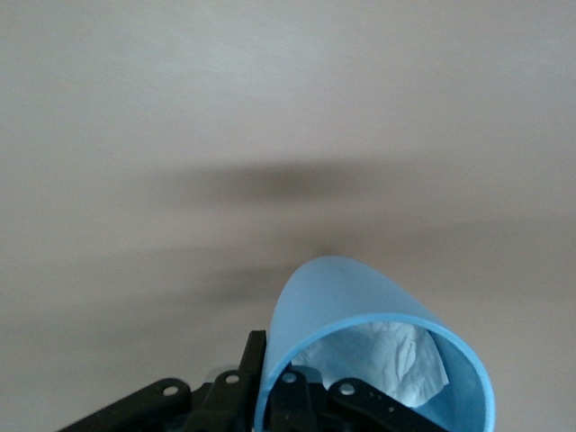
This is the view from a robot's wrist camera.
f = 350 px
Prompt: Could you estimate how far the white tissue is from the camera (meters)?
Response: 0.175

